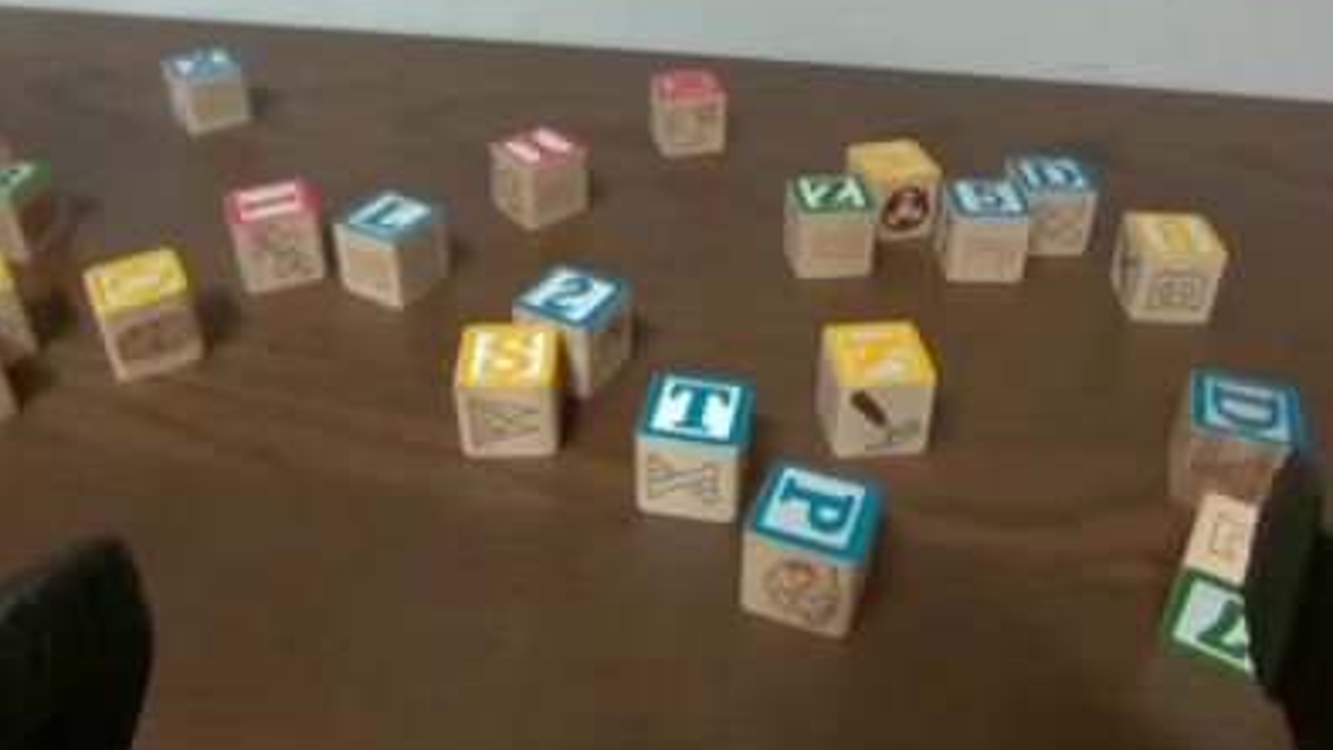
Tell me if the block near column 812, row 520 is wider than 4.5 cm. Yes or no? No
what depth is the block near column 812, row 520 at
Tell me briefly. Somewhere near 28.1 cm.
